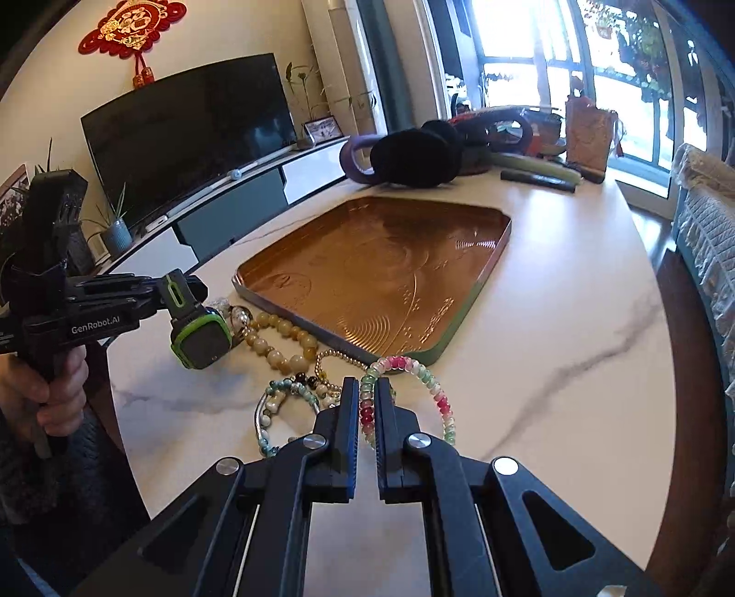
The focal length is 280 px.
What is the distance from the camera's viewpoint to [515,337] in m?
0.18

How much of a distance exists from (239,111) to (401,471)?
162.1 cm

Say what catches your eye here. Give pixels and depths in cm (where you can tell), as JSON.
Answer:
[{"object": "white marble table", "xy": [574, 322], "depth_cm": 18.0}, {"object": "copper tray", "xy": [487, 271], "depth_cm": 23.2}, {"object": "small gold bead bracelet", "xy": [336, 353]}, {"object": "yellow bead bracelet", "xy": [280, 340]}]

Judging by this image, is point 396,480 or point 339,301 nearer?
point 396,480

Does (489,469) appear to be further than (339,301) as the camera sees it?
No

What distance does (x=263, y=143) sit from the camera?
126.8 centimetres

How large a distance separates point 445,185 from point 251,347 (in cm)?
41.2

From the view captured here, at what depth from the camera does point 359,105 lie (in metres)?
1.46

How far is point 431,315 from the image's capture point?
21.8 cm

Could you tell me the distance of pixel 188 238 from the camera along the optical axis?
1.01 meters

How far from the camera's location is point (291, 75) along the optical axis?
121.7cm

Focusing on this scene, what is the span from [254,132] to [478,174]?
1287mm

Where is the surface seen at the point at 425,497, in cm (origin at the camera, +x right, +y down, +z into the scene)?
(1.6, 5.0, 6.4)

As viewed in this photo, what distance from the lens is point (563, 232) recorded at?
279mm

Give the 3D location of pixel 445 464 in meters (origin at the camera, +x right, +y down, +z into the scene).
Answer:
(0.022, 0.042, 0.068)

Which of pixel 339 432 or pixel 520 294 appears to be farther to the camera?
pixel 520 294

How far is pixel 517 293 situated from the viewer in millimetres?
218

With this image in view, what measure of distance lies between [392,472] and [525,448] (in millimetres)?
103
